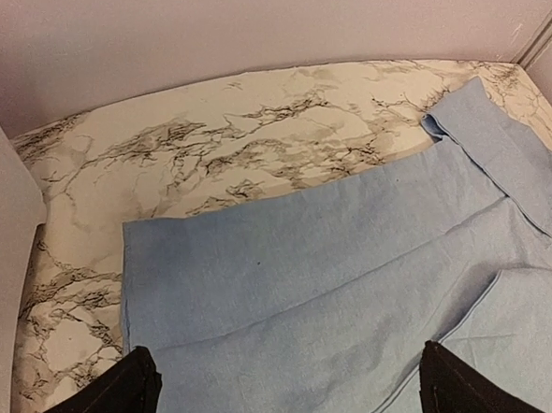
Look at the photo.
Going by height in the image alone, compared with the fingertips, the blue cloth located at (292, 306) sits higher.
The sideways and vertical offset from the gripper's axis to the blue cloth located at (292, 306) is 0.2 in to the right and 3.5 in down.
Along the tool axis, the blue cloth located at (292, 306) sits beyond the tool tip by 4.9 in.
